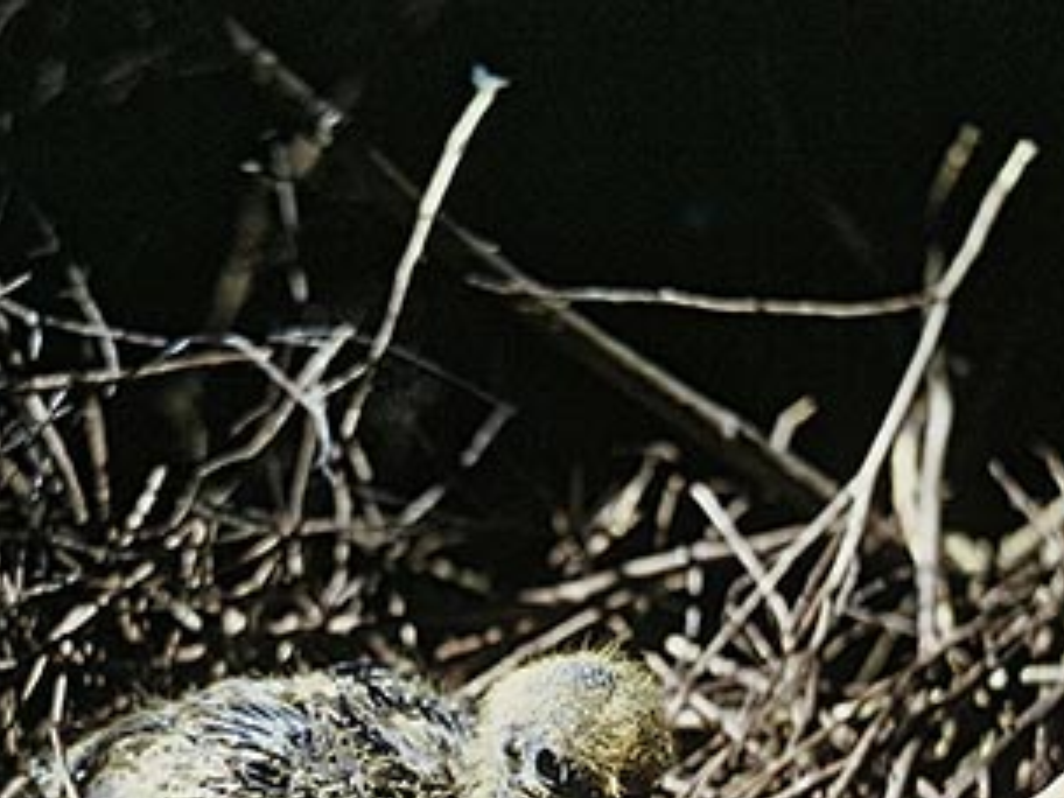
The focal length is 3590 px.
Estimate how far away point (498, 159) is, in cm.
67.4
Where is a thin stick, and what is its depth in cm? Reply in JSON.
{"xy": [568, 323], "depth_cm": 63.4}
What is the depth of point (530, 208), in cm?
68.0
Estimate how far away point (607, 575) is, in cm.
65.5
